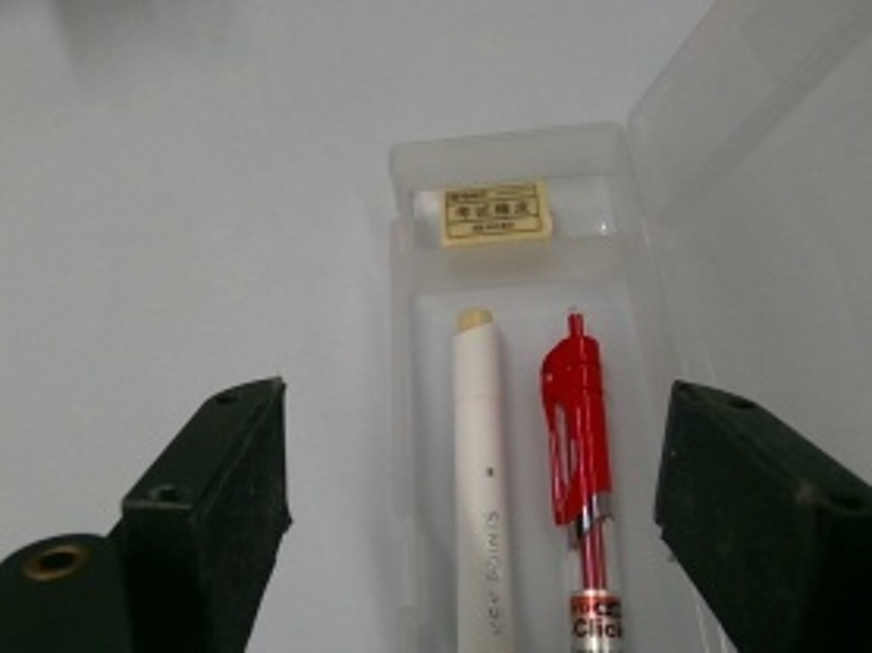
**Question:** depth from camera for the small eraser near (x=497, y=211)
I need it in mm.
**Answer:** Roughly 205 mm from the viewpoint.

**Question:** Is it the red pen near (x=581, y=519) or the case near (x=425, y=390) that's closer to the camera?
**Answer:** That's the red pen.

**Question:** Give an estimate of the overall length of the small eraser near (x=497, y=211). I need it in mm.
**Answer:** I make the small eraser near (x=497, y=211) about 32 mm.

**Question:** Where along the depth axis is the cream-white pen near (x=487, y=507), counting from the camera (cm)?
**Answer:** 17 cm.

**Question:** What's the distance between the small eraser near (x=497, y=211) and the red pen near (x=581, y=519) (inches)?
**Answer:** My estimate is 4 in.

